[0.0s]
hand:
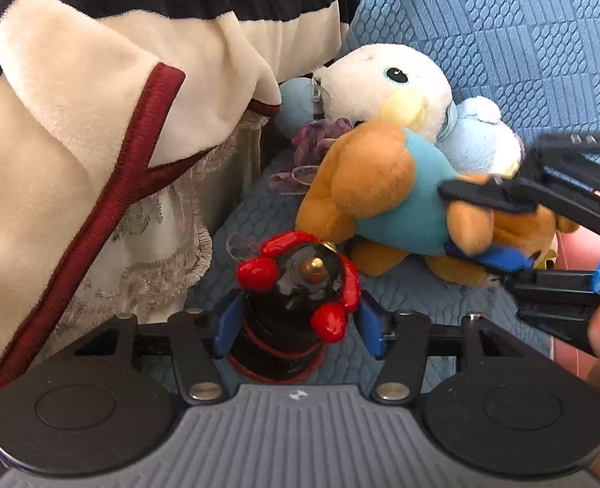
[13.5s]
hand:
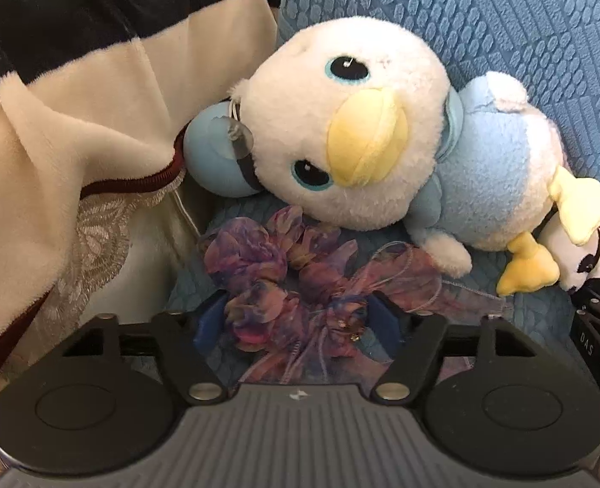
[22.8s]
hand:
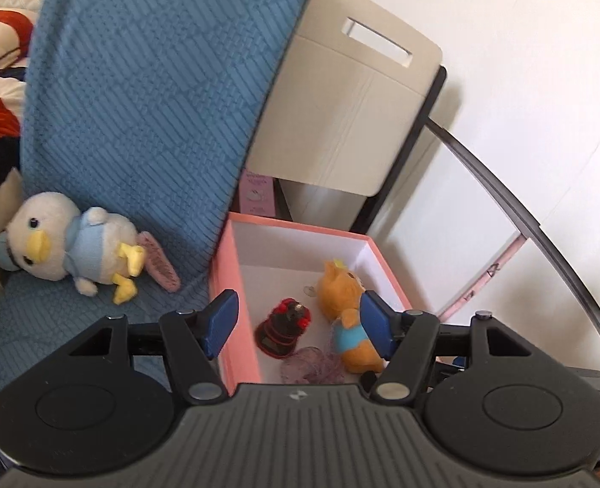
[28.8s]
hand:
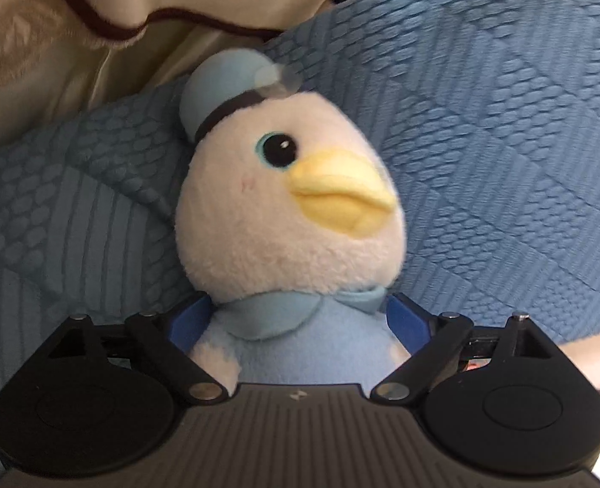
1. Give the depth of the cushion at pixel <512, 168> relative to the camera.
It's roughly 0.209 meters from the lens.
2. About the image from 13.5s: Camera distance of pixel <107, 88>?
0.110 meters, roughly.
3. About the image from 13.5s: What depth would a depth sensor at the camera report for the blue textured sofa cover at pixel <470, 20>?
0.157 meters or so.
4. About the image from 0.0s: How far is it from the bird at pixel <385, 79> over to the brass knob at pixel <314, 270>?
They're about 0.194 meters apart.
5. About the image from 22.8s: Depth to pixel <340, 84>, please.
About 0.498 meters from the camera.
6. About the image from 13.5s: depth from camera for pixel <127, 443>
0.043 meters from the camera.
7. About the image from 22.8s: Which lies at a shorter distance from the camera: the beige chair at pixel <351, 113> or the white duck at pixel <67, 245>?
Looks like the white duck.
